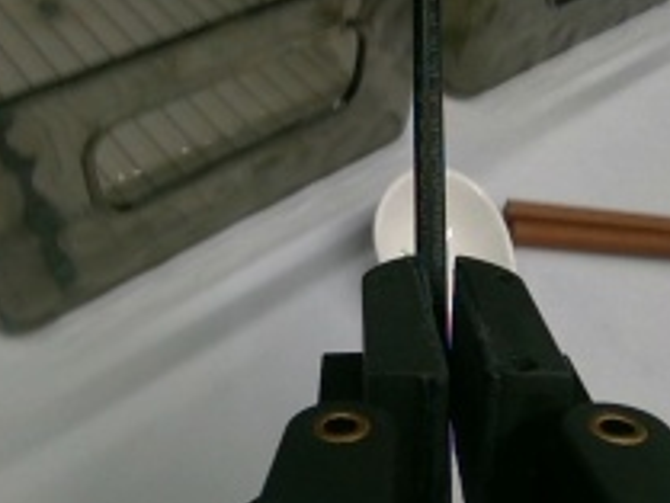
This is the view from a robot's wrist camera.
Measured in 3D, the distance from the spot at pixel (97,485) to the spot at pixel (328,277) is 0.09 metres.
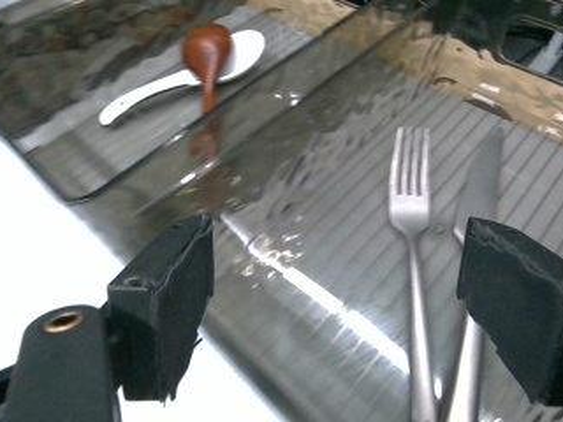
Measured in 3D, the distance from the spot at pixel (437,254) to the spot at pixel (88,157) is 0.24 metres.
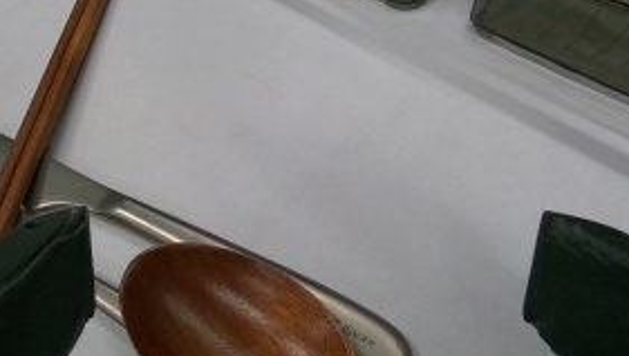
Measured in 3D, the distance from the spot at pixel (558,207) to the spot at pixel (171,207) is 0.13 metres.
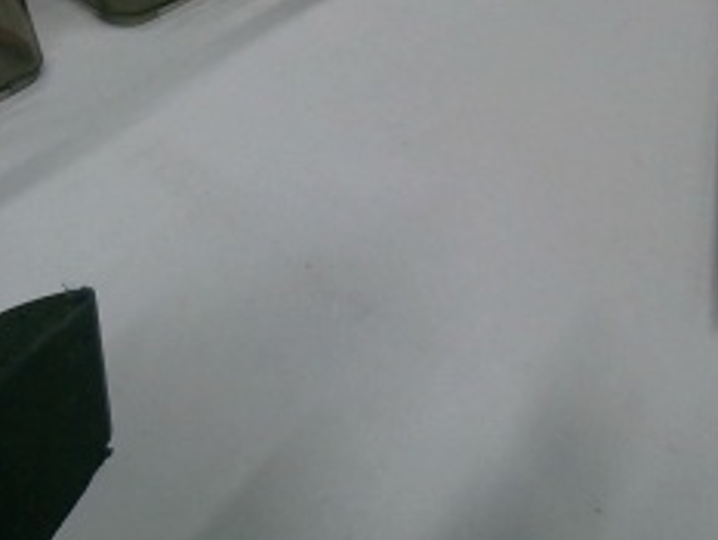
Measured in 3D, the distance from the spot at pixel (596,75) to the spot at pixel (534,155) is 0.05 metres.
